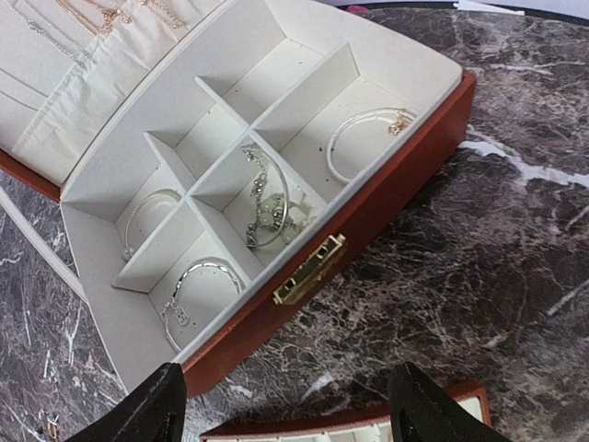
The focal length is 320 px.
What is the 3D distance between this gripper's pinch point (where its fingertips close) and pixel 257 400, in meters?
0.095

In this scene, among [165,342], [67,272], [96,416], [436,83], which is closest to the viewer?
[436,83]

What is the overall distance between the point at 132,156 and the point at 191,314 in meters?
0.129

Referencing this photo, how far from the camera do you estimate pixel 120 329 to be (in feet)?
0.530

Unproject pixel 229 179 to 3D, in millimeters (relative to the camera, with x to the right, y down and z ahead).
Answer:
(-35, -26, 191)

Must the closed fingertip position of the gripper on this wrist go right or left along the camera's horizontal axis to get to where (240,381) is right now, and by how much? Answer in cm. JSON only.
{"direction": "left", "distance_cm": 2.8}

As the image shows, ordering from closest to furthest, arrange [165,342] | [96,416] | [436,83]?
[436,83] < [165,342] < [96,416]

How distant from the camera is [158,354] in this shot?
0.559ft

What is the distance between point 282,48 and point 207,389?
258 mm

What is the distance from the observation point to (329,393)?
0.156 meters

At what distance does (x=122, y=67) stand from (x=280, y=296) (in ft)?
0.646

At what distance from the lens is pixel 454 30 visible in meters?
0.185

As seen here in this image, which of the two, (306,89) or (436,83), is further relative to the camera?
(306,89)

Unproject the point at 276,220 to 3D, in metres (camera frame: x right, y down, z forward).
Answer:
(-0.006, -0.001, 0.189)

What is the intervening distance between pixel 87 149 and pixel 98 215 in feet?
0.188

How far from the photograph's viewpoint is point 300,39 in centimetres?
21.7

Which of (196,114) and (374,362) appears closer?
(374,362)

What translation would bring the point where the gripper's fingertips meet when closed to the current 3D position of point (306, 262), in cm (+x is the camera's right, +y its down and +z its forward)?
(0.7, -3.6, 2.8)

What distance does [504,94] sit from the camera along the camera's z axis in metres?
0.159

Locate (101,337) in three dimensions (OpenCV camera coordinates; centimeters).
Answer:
(-10.2, 6.4, 14.6)

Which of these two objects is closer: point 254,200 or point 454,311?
point 454,311

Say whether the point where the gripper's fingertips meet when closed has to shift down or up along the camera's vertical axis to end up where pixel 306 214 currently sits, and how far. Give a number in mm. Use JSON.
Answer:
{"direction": "up", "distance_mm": 56}

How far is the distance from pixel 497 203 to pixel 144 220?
0.247 m

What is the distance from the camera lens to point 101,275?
7.31 inches

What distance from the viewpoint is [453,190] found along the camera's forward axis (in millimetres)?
160

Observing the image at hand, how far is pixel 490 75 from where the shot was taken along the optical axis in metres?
0.166

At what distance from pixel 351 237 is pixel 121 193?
0.195m
